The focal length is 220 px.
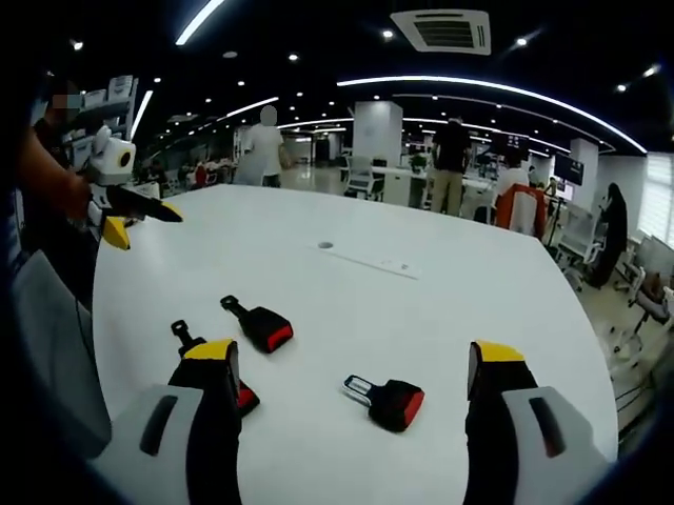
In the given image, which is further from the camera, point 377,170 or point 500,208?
point 377,170

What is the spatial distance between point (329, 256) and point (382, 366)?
1.131ft

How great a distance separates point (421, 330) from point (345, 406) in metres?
0.18

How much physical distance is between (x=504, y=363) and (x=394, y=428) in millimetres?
182

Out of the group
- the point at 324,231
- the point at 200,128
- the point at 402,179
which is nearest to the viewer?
the point at 324,231

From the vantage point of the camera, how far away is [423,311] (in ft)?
1.21

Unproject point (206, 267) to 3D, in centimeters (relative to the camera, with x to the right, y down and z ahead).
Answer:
(-33.8, 4.8, 47.2)

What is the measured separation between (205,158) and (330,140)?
398.4 cm

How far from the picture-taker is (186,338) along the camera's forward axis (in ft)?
0.86

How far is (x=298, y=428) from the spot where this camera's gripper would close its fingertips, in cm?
14.7

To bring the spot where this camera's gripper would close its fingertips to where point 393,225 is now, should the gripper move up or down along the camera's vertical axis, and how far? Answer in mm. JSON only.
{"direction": "up", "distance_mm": 147}

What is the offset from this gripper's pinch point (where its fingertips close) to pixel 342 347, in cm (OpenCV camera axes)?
(-0.6, 7.9, 16.7)

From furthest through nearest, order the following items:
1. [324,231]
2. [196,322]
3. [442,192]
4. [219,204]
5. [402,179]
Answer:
[402,179] > [442,192] > [219,204] > [324,231] > [196,322]

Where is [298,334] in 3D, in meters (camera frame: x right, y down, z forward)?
(-0.069, 0.129, 0.312)

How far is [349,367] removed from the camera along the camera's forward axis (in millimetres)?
260

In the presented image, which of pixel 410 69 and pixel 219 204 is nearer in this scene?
pixel 219 204

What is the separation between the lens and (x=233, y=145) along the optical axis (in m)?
5.96

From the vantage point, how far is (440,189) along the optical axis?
2.56 meters

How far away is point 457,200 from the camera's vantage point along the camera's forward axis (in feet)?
8.32

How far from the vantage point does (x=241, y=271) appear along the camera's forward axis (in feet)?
1.54

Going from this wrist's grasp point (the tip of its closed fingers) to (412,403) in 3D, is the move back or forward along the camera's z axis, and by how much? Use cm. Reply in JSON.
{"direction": "forward", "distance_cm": 5.6}

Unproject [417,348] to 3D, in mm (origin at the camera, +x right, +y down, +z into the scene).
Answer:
(106, 146, 288)

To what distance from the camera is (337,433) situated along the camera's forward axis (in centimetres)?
17.2

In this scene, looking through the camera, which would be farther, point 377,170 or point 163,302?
point 377,170

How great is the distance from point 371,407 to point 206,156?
7667 mm

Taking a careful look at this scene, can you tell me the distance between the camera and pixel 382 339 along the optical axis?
1.012 ft

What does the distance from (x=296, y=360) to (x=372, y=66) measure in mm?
5094
